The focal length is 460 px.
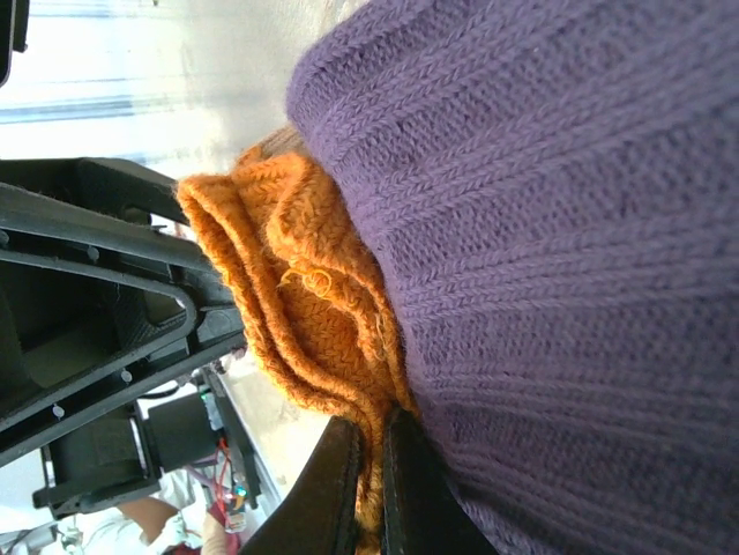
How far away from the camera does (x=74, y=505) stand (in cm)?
38.3

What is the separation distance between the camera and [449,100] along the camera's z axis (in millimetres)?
60

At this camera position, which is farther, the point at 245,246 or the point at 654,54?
the point at 245,246

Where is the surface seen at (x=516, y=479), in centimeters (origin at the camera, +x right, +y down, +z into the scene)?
(2.3, 3.1, 7.0)

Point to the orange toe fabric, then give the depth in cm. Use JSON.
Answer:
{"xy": [289, 266], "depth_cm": 8.0}

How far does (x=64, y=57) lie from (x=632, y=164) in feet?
2.18

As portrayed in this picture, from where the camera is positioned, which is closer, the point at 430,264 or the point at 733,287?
the point at 733,287

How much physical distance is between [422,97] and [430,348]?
0.04m

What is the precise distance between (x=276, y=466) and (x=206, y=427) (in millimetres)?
187

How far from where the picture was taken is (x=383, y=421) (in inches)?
3.18

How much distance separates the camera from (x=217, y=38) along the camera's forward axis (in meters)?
0.16

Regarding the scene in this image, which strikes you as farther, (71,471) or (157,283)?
(71,471)

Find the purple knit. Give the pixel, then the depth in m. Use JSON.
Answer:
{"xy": [543, 231], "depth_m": 0.057}

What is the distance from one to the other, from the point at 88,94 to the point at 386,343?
0.63 metres

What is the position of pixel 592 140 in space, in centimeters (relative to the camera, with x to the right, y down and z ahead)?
(2.5, -1.5, 4.9)

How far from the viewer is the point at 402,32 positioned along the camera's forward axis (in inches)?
2.39

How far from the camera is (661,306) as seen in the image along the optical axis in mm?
47

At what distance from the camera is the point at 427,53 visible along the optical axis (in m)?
0.06

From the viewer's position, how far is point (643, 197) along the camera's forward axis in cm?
4.7
